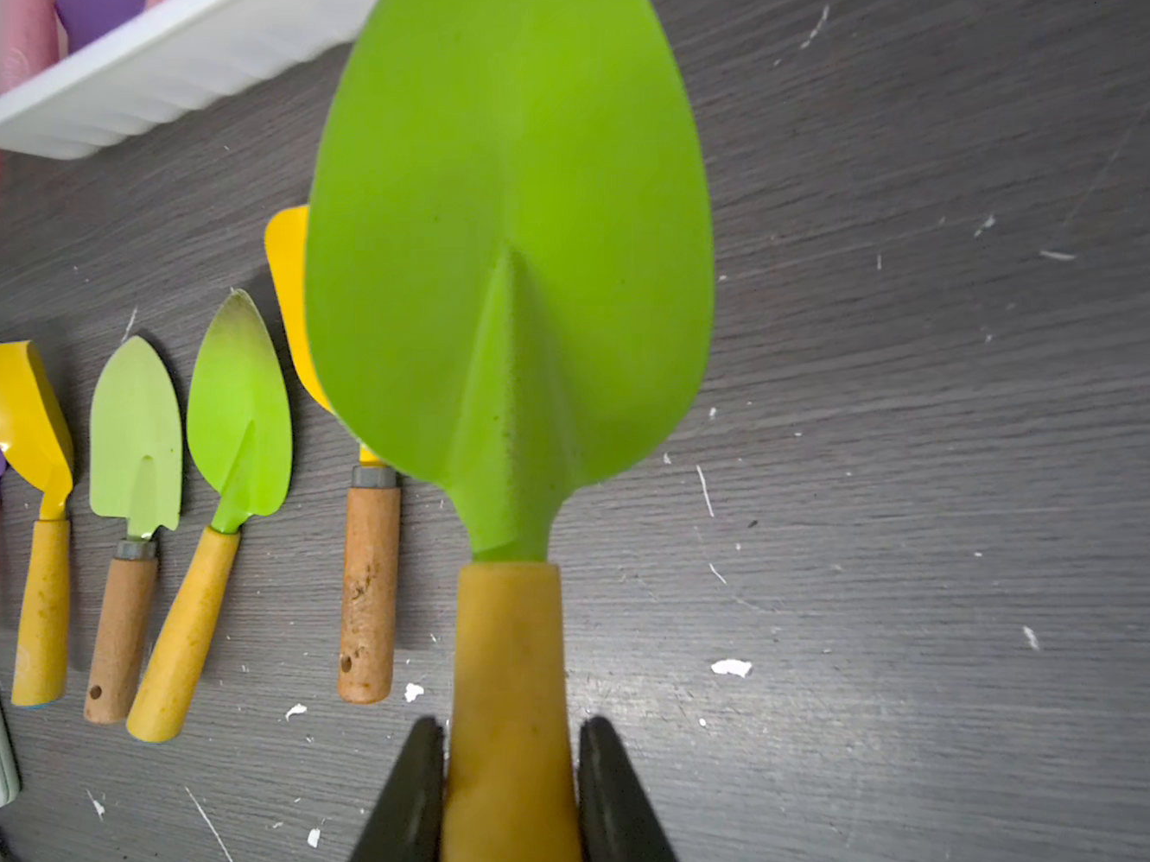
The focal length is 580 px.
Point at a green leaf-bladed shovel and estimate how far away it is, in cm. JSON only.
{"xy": [511, 199], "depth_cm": 9.1}
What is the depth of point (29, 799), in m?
0.41
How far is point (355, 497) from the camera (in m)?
0.23
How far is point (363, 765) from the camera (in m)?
0.27
